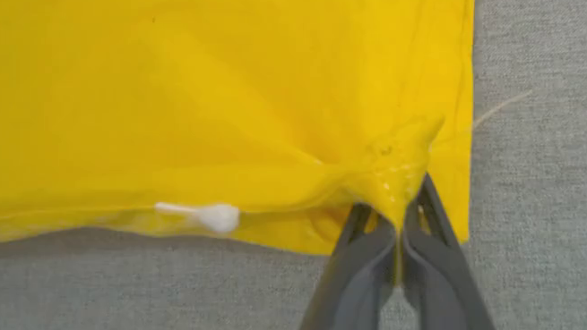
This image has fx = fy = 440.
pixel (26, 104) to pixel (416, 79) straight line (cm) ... 18.1
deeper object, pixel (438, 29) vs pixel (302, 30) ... pixel (302, 30)
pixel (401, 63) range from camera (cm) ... 15.3
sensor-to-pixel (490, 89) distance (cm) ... 14.1
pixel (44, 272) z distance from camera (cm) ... 20.3
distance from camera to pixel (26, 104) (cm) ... 22.7
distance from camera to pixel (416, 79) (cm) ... 15.0
